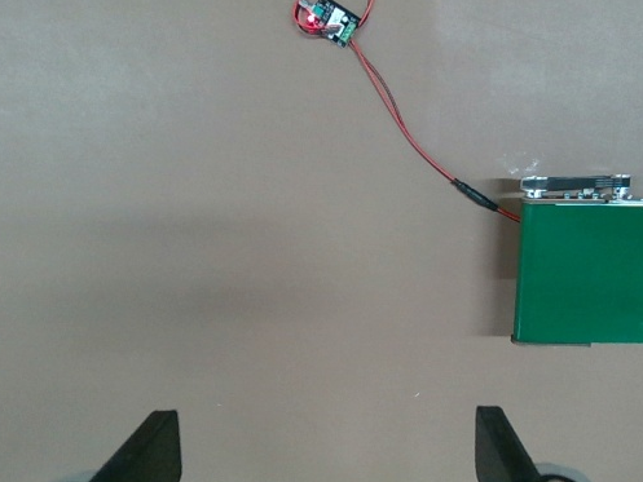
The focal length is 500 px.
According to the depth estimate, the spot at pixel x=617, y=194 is 19.7 in from the camera.
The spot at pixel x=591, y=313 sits 19.8 in from the camera.
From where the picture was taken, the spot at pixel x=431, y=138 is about 21.7 in away.
